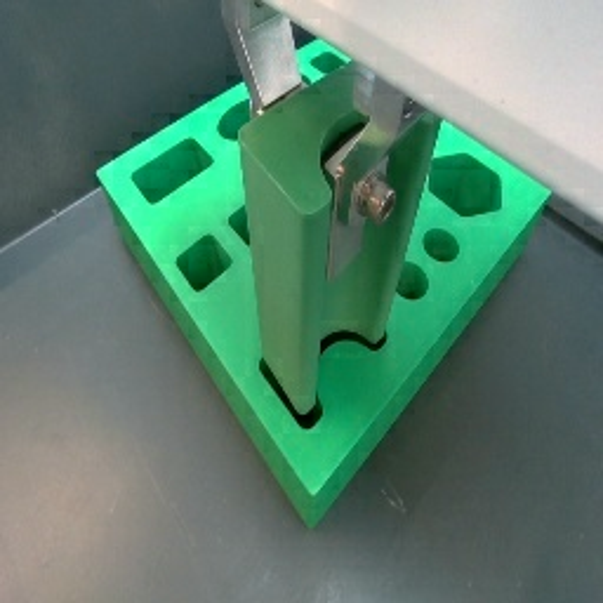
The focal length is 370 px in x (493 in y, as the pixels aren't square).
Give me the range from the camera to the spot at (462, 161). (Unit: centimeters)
26.9 centimeters
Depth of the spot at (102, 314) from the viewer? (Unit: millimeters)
264 millimeters
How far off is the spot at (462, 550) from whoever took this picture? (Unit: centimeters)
19.2 centimeters
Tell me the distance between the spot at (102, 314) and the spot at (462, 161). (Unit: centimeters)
27.6 centimeters
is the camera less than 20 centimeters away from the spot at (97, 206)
No
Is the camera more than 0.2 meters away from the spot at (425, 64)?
No
